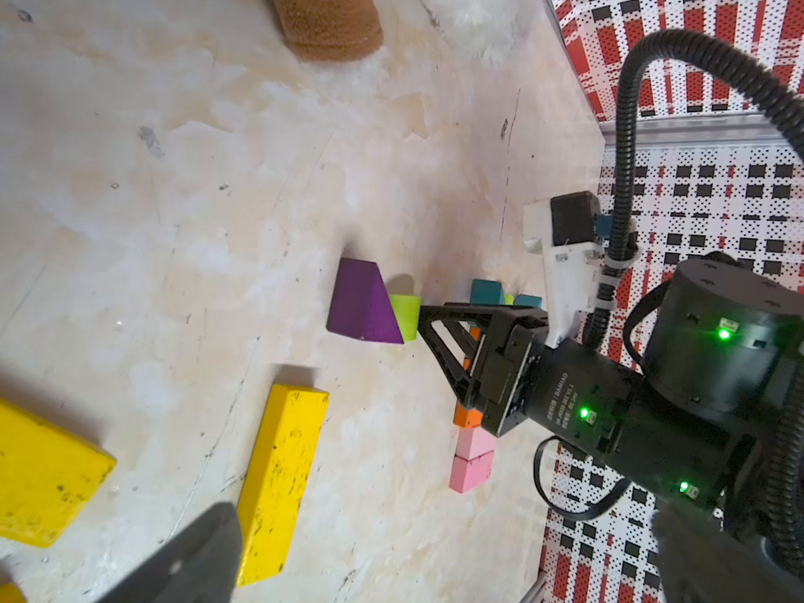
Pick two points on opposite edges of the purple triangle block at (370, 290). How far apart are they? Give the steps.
True size ≈ 4.1 cm
Edges: (363, 340), (375, 264)
Size in pixels = sqrt((375 - 363)^2 + (340 - 264)^2) = 77 px
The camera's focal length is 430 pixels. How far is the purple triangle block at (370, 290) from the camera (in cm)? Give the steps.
Distance from the camera = focal length * true size / size in pixels = 430 * 4.1 / 77 = 22.9 cm
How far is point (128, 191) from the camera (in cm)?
16.0
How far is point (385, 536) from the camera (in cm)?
32.5
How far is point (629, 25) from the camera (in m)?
0.541
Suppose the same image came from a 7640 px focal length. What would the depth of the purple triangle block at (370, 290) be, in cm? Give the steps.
Distance from the camera = focal length * true size / size in pixels = 7640 * 4.1 / 77 = 406.8 cm
